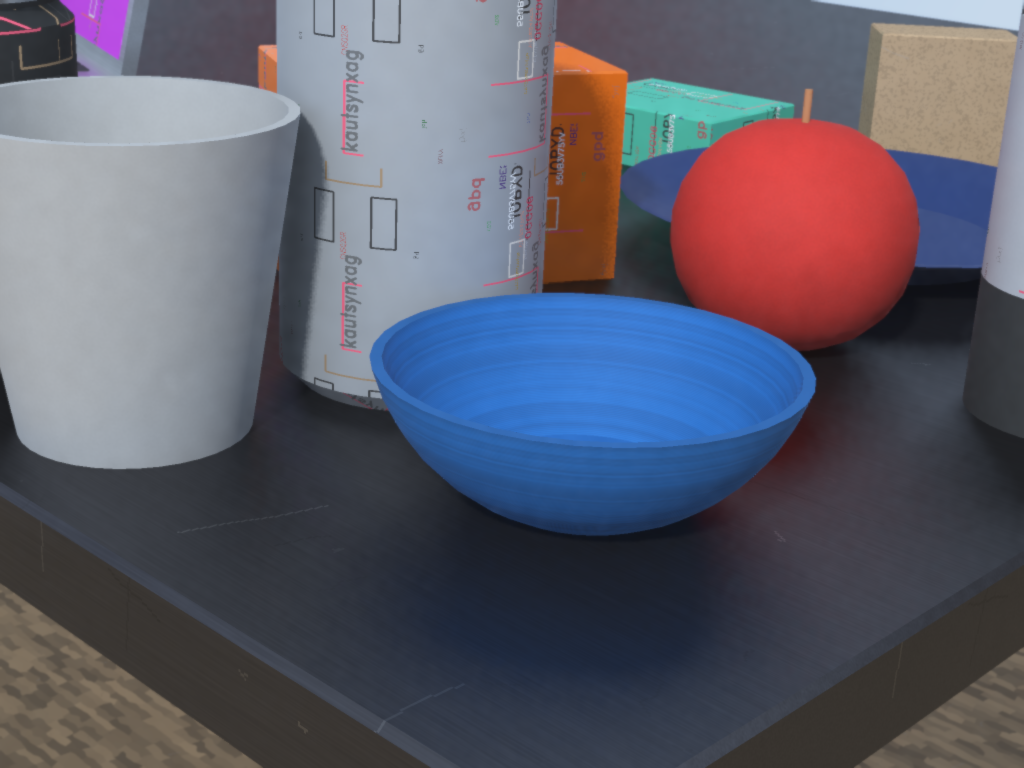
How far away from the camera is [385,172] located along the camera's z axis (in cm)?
42.3

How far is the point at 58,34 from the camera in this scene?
0.450 metres

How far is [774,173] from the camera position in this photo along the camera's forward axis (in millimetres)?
479

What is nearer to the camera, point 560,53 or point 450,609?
point 450,609

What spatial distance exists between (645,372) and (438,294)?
0.199 feet

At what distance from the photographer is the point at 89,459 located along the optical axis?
1.336 ft

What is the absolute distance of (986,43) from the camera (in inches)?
28.55

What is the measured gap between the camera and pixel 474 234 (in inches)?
17.06

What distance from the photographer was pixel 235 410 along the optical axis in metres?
0.420

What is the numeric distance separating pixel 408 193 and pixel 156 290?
0.076m

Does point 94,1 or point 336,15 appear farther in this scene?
point 94,1

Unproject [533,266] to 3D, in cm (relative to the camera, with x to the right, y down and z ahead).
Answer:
(0.6, -3.4, 45.6)

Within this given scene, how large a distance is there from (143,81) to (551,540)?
0.179 m

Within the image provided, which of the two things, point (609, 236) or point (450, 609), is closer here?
point (450, 609)

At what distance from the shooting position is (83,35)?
0.913 metres

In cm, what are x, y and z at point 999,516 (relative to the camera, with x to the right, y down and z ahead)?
(12.4, 3.4, 40.4)

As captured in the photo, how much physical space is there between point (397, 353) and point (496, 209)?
0.182 ft

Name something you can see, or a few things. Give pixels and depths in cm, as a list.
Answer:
- box (937, 90): 73.4 cm
- cup (138, 262): 38.1 cm
